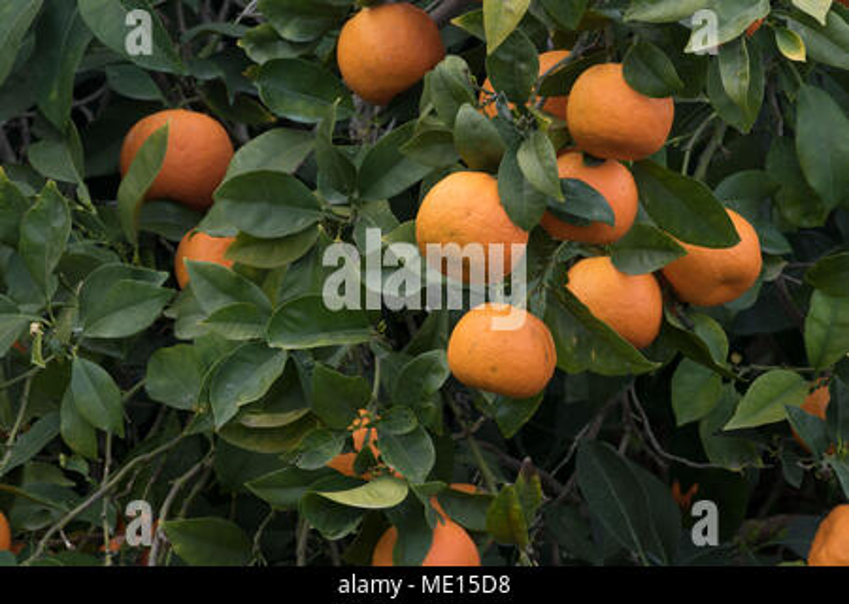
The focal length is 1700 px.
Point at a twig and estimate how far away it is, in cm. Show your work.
Position in the image: (100, 495)
Edges: (21, 565), (185, 433)
Size in pixels = √((185 − 21)² + (565 − 433)²) = 211 px
Physical size ≈ 13.6 cm
Distance from the camera = focal length × physical size / size in pixels = 1700 × 13.6 / 211 = 109.6 cm
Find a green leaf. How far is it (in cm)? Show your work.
Position in the image: (140, 180)
Edges: (125, 234), (165, 125)
Size in pixels = √((165 − 125)² + (234 − 125)²) = 116 px
Physical size ≈ 7.7 cm
Distance from the camera = focal length × physical size / size in pixels = 1700 × 7.7 / 116 = 112.8 cm
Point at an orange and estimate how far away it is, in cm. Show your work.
Position in the image: (183, 155)
Edges: (136, 123), (219, 182)
Size in pixels = √((219 − 136)² + (182 − 123)²) = 102 px
Physical size ≈ 7.0 cm
Distance from the camera = focal length × physical size / size in pixels = 1700 × 7.0 / 102 = 116.7 cm
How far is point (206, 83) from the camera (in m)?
1.224
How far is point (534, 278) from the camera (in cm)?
95.5
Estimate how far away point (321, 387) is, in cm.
99.3
